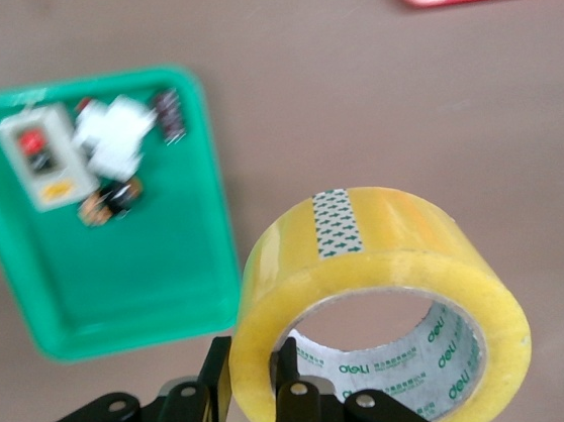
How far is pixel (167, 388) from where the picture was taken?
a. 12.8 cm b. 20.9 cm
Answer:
a
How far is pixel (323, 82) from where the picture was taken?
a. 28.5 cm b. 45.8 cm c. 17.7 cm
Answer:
b
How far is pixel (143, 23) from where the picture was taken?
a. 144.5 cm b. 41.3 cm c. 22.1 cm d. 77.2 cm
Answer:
b
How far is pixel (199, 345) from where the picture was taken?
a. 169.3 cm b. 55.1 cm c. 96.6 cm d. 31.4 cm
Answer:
b
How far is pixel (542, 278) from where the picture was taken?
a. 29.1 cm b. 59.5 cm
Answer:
b
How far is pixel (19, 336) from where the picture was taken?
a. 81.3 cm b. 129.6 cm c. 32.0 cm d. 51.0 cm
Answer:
d
